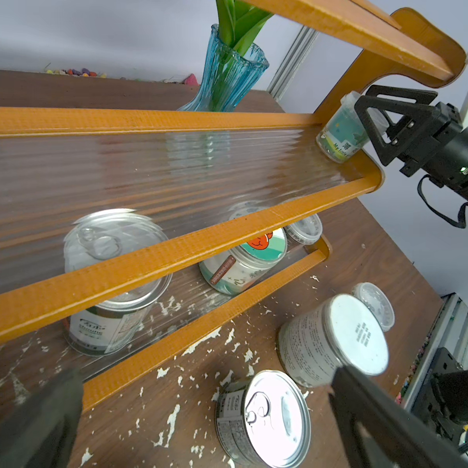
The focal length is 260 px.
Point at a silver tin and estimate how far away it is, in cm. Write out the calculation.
Position in the image: (262, 408)
Endpoints: (216, 419), (309, 419)
Apparent size = 309 - 216 = 93 px
Real size ≈ 9.2 cm
Depth = focal length × real size / apparent size = 260 × 9.2 / 93 = 25.7 cm
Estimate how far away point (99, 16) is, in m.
0.46
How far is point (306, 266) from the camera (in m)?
0.43
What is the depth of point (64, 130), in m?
0.20
